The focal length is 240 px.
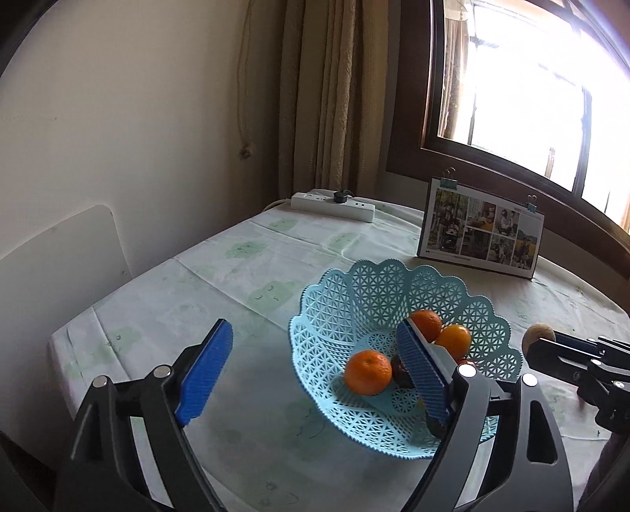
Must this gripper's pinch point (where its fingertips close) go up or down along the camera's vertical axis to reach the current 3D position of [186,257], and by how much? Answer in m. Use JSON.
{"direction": "up", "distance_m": 0.036}

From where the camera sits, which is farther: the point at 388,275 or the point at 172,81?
the point at 172,81

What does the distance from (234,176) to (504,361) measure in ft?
2.66

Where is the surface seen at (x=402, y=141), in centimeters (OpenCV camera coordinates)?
(32.1, -42.0, 75.5)

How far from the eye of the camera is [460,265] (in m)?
0.38

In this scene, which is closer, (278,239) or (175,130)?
(278,239)

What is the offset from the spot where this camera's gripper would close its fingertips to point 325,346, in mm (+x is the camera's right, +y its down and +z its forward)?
(12, 44, 78)

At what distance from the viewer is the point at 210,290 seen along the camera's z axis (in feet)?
0.93

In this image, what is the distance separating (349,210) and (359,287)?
28.4cm

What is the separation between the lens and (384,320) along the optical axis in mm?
255

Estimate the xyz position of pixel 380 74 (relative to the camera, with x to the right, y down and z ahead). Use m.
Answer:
(0.221, -0.599, 0.596)

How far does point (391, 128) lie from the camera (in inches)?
29.67

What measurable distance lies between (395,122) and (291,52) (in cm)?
44.8

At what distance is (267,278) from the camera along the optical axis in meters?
0.32

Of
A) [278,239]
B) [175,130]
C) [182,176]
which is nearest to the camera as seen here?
[278,239]

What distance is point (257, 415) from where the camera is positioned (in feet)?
0.52

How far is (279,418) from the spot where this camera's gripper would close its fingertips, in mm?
99

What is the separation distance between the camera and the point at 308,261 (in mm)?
358

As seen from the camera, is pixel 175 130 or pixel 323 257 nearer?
pixel 323 257

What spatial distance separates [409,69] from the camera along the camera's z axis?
0.60 metres

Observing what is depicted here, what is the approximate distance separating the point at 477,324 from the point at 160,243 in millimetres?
713

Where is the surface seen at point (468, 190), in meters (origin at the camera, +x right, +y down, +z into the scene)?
(0.277, -0.121, 0.353)

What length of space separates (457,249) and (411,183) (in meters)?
0.51

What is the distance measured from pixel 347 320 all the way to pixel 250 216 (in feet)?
2.32

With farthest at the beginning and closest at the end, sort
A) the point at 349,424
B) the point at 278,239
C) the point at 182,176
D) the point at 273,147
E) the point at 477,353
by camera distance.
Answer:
the point at 273,147 > the point at 182,176 > the point at 278,239 > the point at 477,353 > the point at 349,424

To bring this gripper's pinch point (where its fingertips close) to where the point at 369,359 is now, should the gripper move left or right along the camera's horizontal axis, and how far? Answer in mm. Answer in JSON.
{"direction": "right", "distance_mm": 45}

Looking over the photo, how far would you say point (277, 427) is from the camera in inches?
5.99
